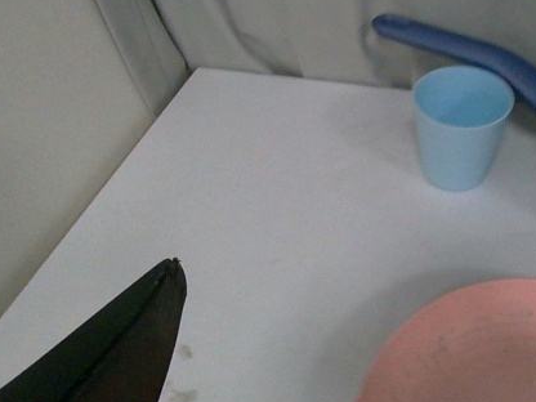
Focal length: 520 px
Cam view up-or-down from the gripper axis for the pink plate at (501,370)	Down
the pink plate at (501,370) offset from gripper (L/R)	10 cm right
TCP to the pink plate at (501,370) along tool axis	14 cm
